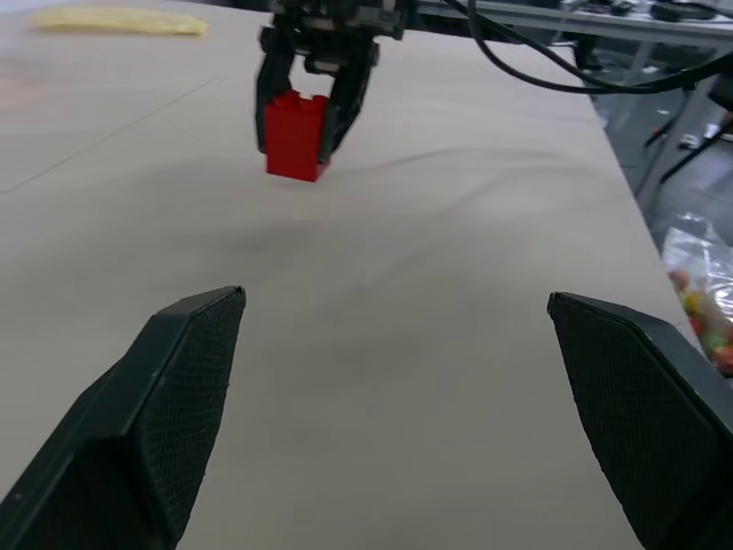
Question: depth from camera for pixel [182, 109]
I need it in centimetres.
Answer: 41.5 centimetres

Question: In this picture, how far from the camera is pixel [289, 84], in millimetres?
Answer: 256 millimetres

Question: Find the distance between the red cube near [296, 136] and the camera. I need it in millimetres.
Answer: 250 millimetres

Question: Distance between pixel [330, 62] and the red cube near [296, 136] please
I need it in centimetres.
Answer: 4.6 centimetres

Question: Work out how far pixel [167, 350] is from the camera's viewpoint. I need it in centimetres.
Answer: 6.7 centimetres

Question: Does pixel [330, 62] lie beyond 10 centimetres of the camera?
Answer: yes

